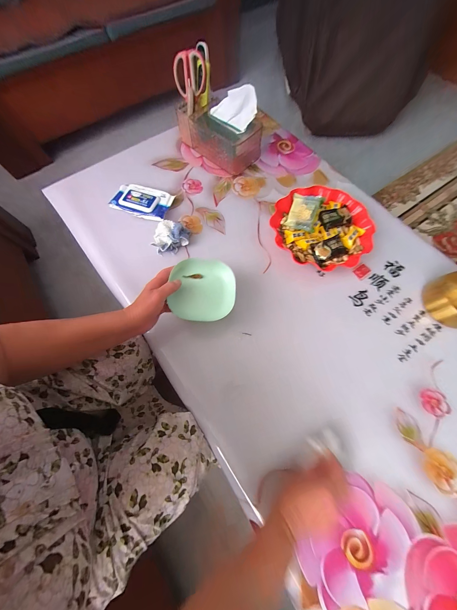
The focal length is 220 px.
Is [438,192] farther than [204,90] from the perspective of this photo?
Yes

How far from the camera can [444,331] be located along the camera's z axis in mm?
468

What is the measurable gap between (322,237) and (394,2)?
1.311 meters

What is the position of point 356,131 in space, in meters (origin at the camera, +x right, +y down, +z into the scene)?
(0.724, -0.978, 1.241)

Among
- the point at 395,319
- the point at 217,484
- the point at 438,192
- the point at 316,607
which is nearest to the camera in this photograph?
the point at 316,607

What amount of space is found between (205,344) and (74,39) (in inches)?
60.53

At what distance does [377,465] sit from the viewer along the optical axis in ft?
1.291

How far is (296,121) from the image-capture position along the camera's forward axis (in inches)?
48.23

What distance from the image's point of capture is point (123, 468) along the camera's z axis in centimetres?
35.6

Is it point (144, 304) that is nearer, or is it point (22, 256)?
point (144, 304)

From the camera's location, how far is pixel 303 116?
4.062 feet

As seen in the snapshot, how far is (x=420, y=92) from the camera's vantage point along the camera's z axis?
116.4 cm

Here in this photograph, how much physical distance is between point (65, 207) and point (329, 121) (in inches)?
54.44

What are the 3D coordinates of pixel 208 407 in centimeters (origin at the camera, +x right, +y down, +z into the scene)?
(-4.8, 24.0, 51.3)

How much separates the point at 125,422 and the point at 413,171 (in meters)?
1.702

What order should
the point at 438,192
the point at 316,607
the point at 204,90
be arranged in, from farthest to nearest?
the point at 438,192 > the point at 204,90 > the point at 316,607

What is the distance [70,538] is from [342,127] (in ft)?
5.797

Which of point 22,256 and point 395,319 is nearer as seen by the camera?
point 395,319

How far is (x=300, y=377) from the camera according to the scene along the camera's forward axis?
50.3cm

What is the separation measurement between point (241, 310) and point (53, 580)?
446mm

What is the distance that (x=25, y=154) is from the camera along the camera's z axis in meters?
1.004

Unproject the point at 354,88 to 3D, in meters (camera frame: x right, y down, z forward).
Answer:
(0.635, -1.093, 1.108)

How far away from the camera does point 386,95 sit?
115.5 centimetres
